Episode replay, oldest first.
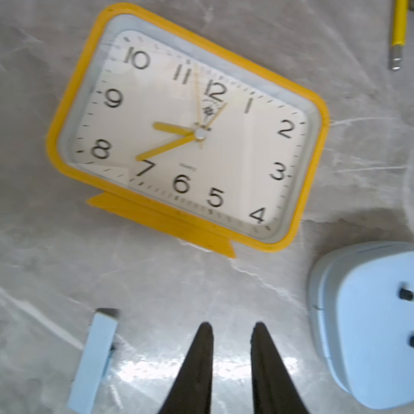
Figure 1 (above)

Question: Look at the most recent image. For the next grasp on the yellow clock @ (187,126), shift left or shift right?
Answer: Left.

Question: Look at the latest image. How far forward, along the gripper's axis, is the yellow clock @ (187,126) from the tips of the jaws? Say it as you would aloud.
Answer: Ten centimetres.

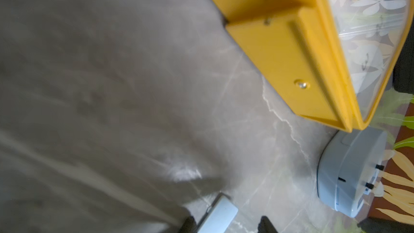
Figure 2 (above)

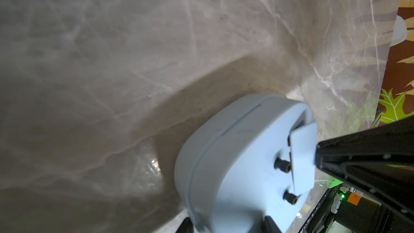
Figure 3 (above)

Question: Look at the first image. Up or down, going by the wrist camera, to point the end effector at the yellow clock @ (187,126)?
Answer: Up.

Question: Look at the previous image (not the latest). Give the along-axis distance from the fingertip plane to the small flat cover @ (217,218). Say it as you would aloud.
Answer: One centimetre.

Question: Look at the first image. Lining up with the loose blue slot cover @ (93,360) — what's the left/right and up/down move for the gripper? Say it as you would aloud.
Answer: Nine centimetres left; eight centimetres down.

